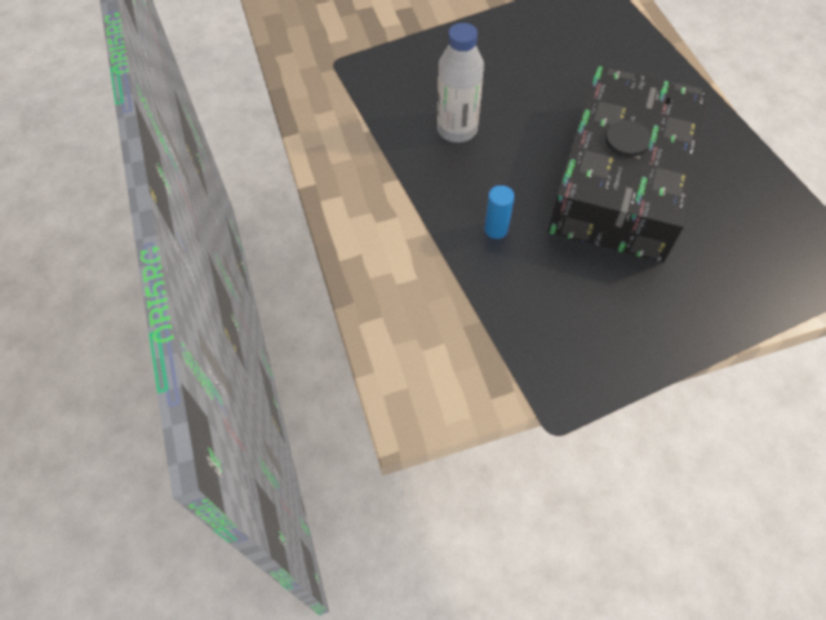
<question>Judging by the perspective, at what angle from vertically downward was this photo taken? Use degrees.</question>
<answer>29</answer>
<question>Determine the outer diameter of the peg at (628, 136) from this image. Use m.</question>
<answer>0.047</answer>
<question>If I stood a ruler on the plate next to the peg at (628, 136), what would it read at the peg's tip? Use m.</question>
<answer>0.007</answer>
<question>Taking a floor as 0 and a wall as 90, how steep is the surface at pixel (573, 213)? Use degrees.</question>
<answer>90</answer>
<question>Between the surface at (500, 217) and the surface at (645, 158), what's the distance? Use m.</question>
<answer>0.171</answer>
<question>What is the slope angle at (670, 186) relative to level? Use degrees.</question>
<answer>0</answer>
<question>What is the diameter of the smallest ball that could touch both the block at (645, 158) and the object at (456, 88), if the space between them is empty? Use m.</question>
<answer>0.118</answer>
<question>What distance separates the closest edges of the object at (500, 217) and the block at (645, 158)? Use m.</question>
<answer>0.045</answer>
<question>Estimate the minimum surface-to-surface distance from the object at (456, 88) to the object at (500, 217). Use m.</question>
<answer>0.124</answer>
